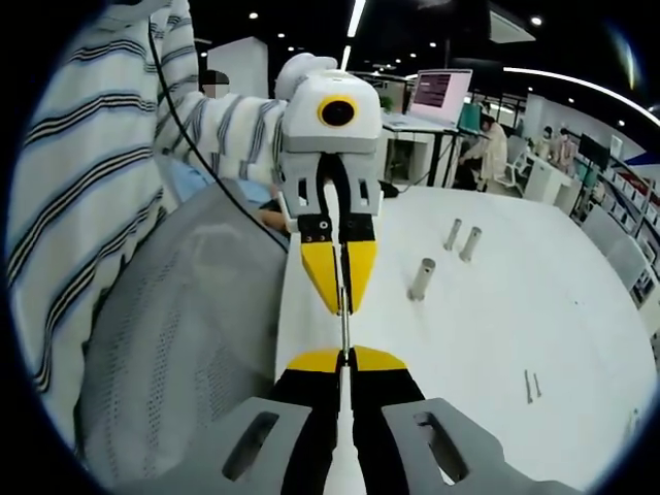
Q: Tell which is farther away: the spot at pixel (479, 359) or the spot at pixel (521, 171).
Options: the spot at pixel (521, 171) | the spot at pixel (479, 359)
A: the spot at pixel (521, 171)
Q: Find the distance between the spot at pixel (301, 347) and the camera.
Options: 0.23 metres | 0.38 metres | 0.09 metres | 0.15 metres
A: 0.23 metres
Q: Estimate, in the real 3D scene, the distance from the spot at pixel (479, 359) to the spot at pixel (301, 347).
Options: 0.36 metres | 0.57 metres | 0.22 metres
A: 0.22 metres
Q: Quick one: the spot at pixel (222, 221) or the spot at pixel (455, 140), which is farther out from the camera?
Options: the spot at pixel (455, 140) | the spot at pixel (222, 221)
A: the spot at pixel (455, 140)
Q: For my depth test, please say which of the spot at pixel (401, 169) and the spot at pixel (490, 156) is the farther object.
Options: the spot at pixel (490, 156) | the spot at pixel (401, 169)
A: the spot at pixel (401, 169)
